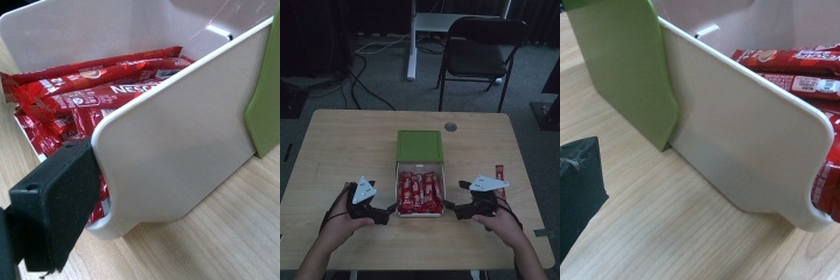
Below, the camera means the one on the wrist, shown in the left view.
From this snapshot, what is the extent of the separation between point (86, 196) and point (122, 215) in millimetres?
36

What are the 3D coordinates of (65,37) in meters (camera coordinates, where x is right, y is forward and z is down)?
(-0.053, 0.196, -0.074)

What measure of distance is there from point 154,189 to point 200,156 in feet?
0.116

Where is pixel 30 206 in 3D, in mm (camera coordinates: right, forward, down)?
(-25, 65, 16)

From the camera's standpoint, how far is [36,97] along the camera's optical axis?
0.179 metres

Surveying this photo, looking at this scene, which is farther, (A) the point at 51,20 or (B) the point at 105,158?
(A) the point at 51,20

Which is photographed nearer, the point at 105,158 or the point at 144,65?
the point at 105,158

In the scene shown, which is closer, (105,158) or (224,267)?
(105,158)

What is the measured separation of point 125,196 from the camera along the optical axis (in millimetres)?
106

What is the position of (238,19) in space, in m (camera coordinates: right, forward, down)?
(0.066, 0.166, -0.081)

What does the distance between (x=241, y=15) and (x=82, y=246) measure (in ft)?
0.611

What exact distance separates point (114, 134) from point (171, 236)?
0.112m

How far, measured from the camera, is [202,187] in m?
0.168

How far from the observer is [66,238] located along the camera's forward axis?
0.074 m

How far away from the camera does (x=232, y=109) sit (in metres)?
0.134

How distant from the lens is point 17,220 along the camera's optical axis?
0.067 m

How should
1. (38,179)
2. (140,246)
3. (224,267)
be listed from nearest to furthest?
1. (38,179)
2. (224,267)
3. (140,246)

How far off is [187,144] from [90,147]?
1.90 inches

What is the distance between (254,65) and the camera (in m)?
0.122

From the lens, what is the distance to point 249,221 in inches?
6.51

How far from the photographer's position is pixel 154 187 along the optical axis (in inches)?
4.81

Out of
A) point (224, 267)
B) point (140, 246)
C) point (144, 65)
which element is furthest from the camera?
point (144, 65)

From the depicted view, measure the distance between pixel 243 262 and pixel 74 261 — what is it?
0.107 m
